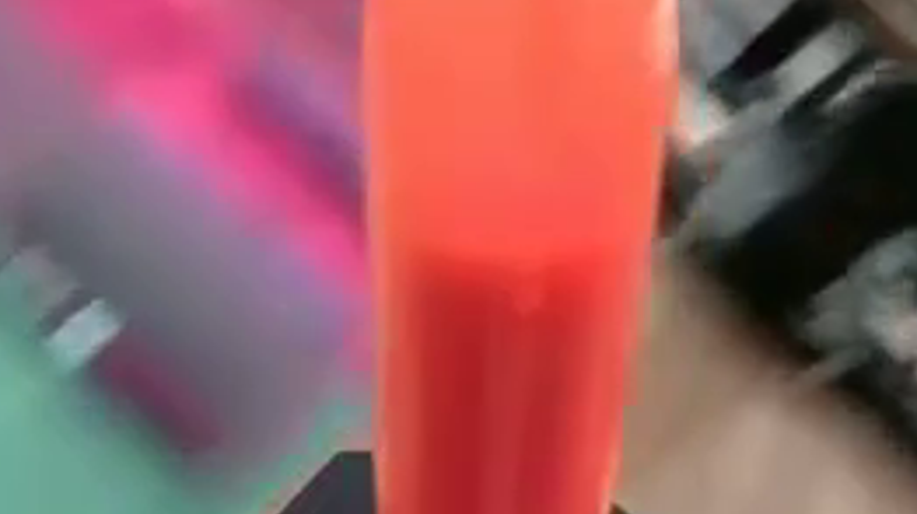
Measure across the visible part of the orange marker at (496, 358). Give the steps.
Physical size ≈ 1.2 cm
Endpoints: (379, 358), (631, 358)
Apparent size = 631 - 379 = 252 px
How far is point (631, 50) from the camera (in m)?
0.047
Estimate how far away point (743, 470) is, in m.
0.536
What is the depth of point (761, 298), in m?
0.646
